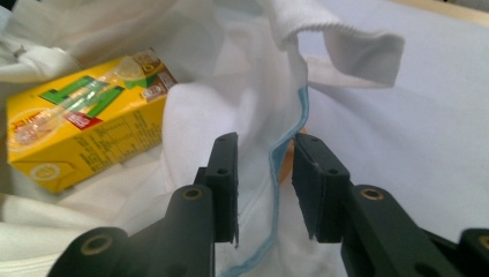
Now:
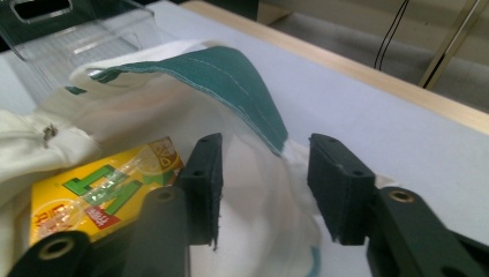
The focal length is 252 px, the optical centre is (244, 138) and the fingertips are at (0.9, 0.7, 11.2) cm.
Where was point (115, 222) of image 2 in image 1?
[97, 122]
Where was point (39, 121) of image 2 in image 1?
[8, 45]
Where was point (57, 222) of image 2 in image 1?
[34, 125]
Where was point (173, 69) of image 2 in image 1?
out of view
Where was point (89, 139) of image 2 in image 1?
[64, 53]
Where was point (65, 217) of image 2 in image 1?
[43, 122]
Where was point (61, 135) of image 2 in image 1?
[33, 50]
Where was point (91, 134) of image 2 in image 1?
[66, 49]
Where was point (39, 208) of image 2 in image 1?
[15, 117]
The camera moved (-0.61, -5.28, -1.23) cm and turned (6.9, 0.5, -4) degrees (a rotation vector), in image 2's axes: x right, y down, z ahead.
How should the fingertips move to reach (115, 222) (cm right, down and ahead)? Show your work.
Same point in image 1: (97, 122)
Lens distortion: small
Corrected for the turn = (97, 122) rotated by (-6.9, -0.5, 4) degrees = (95, 142)
Shift in y = 142 - 222 = -80 px
Pixels from centre = 142 - 138 = 4 px
Depth = (focal length · move down - pixels from centre · move ahead) / shift = (252 · (-5.28) - 4 · (-1.23)) / (-80) = (-1330.56 - (-4.92)) / (-80) = -1325.64 / (-80) = 16.6 cm
Right of the camera = (x - centre x) · depth / focal length = (115 - 244) · 16.6 / 252 = -8.5 cm
Down from the camera = (y - centre y) · depth / focal length = (222 - 138) · 16.6 / 252 = 5.5 cm
Offset = (right, down, depth) - fingertips = (-8.5, 5.5, 16.6) - (0.9, 0.7, 11.2) = (-9.4, 4.8, 5.4) cm
Between the fingers? no
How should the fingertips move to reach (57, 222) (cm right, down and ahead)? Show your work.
Same point in image 1: (34, 125)
Lens distortion: small
Corrected for the turn = (34, 125) rotated by (-6.9, -0.5, 4) degrees = (31, 141)
Shift in y = 141 - 222 = -81 px
Pixels from centre = 141 - 138 = 3 px
Depth = (focal length · move down - pixels from centre · move ahead) / shift = (252 · (-5.28) - 3 · (-1.23)) / (-81) = (-1330.56 - (-3.69)) / (-81) = -1326.87 / (-81) = 16.4 cm
Right of the camera = (x - centre x) · depth / focal length = (57 - 244) · 16.4 / 252 = -12.2 cm
Down from the camera = (y - centre y) · depth / focal length = (222 - 138) · 16.4 / 252 = 5.5 cm
Offset = (right, down, depth) - fingertips = (-12.2, 5.5, 16.4) - (0.9, 0.7, 11.2) = (-13.1, 4.8, 5.2) cm
Between the fingers? no
